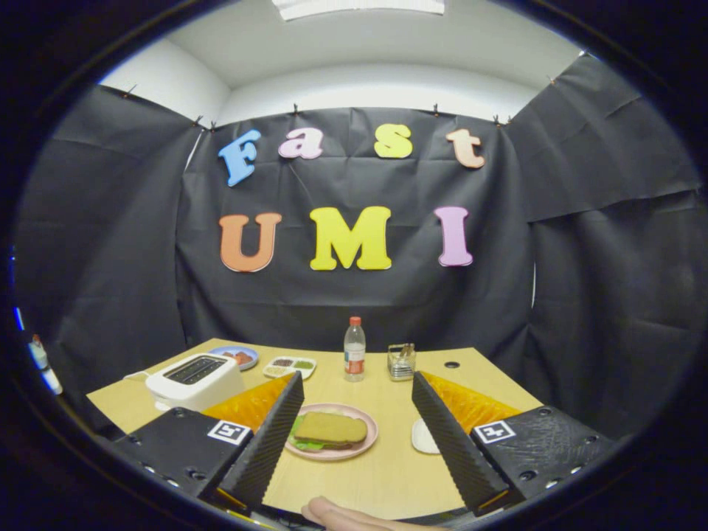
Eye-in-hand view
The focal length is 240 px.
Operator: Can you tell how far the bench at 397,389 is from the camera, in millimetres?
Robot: That's 590 mm.
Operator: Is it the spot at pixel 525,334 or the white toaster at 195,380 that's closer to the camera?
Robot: Looks like the white toaster at 195,380.
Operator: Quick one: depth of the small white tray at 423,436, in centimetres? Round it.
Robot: It's roughly 35 cm from the lens.
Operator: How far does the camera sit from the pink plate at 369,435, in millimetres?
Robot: I'd say 354 mm.
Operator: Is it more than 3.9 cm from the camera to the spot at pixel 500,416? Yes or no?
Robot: Yes
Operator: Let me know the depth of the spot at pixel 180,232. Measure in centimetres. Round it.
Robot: Somewhere near 97 cm.
